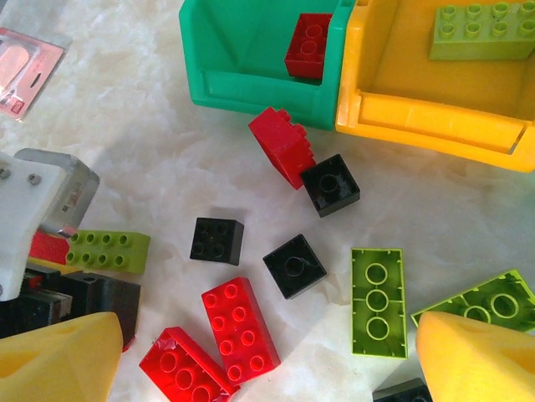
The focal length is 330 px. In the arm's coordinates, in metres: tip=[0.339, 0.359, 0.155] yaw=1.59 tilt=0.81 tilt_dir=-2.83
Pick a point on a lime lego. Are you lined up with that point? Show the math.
Lime lego: at (485, 32)
Where the gripper would land, going straight down: (328, 319)
Gap right in the image ≈ 0.123 m
Gap up in the image ≈ 0.187 m
Image right, in the arm's axes = (cos(yaw), sin(yaw)) = (cos(1.59), sin(1.59)) = (-0.019, 1.000)
Image up, in the arm's axes = (-sin(yaw), cos(yaw)) = (-1.000, -0.019)
Move = gap right * image right + gap up * image up = 0.123 * (-0.019, 1.000) + 0.187 * (-1.000, -0.019) = (-0.189, 0.119) m
Goal = tip + move = (0.339, 0.359) + (-0.189, 0.119) = (0.150, 0.478) m
Length of the move = sqrt((-0.189)^2 + 0.119^2) = 0.223 m
Lined up (within 0.02 m)? 0.223 >= 0.02, so no
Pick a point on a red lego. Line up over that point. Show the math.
Red lego: at (308, 43)
Where the gripper would land, going straight down: (328, 319)
Gap right in the image ≈ 0.000 m
Gap up in the image ≈ 0.206 m
Image right, in the arm's axes = (cos(yaw), sin(yaw)) = (cos(1.59), sin(1.59)) = (-0.019, 1.000)
Image up, in the arm's axes = (-sin(yaw), cos(yaw)) = (-1.000, -0.019)
Move = gap right * image right + gap up * image up = 0.000 * (-0.019, 1.000) + 0.206 * (-1.000, -0.019) = (-0.206, -0.004) m
Goal = tip + move = (0.339, 0.359) + (-0.206, -0.004) = (0.133, 0.355) m
Length of the move = sqrt((-0.206)^2 + (-0.004)^2) = 0.206 m
Lined up already (within 0.02 m)? 0.206 >= 0.02, so no
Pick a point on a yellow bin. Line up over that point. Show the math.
Yellow bin: at (418, 92)
Where the gripper would land, going straight down: (328, 319)
Gap right in the image ≈ 0.078 m
Gap up in the image ≈ 0.160 m
Image right, in the arm's axes = (cos(yaw), sin(yaw)) = (cos(1.59), sin(1.59)) = (-0.019, 1.000)
Image up, in the arm's axes = (-sin(yaw), cos(yaw)) = (-1.000, -0.019)
Move = gap right * image right + gap up * image up = 0.078 * (-0.019, 1.000) + 0.160 * (-1.000, -0.019) = (-0.161, 0.075) m
Goal = tip + move = (0.339, 0.359) + (-0.161, 0.075) = (0.178, 0.434) m
Length of the move = sqrt((-0.161)^2 + 0.075^2) = 0.178 m
Lined up already (within 0.02 m)? 0.178 >= 0.02, so no
